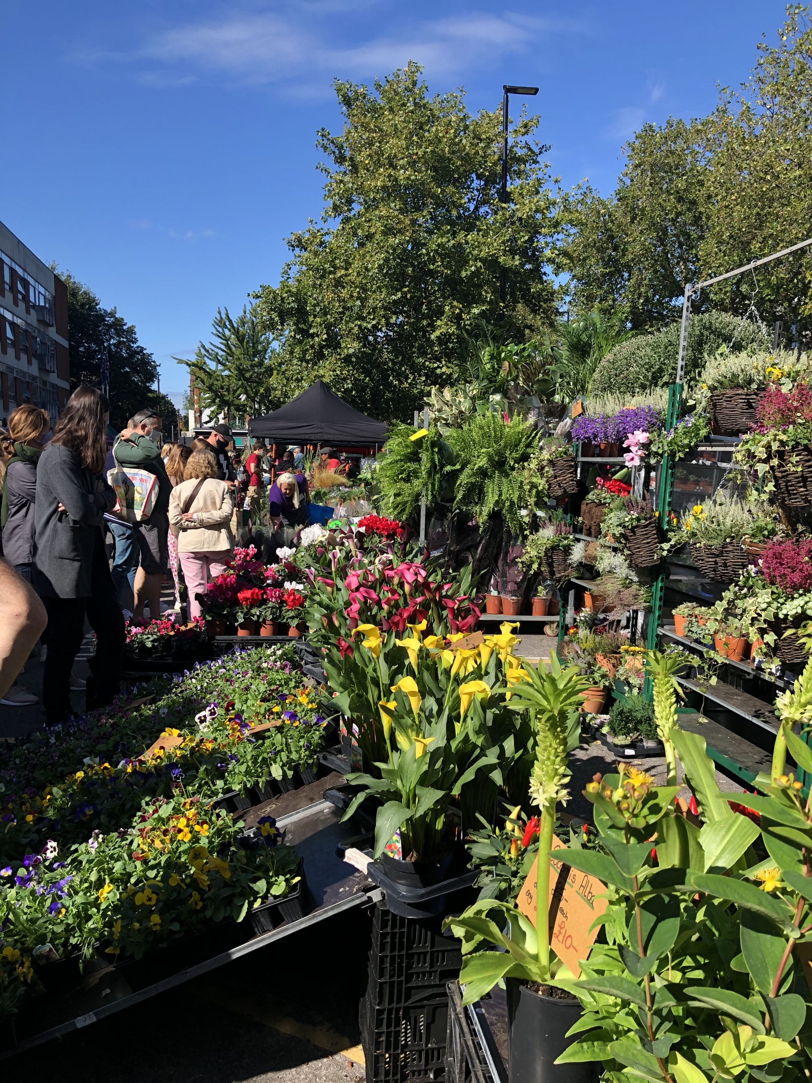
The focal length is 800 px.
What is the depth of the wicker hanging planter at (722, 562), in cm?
401.2
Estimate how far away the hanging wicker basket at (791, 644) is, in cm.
360.9
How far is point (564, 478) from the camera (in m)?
6.129
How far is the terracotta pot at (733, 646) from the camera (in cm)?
411.3
